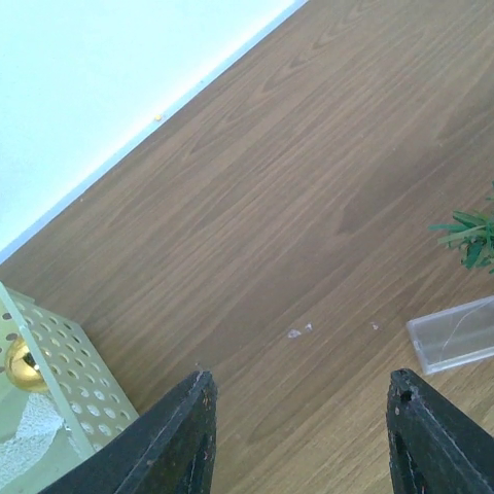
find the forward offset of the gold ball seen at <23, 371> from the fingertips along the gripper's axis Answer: Approx. 14.4 centimeters
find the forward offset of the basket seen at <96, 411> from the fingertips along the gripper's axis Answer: Approx. 10.4 centimeters
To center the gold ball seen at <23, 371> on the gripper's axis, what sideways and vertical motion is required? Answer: Left: 19.1 centimeters; down: 12.3 centimeters
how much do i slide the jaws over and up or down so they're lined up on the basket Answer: Left: 12.1 centimeters; down: 11.8 centimeters
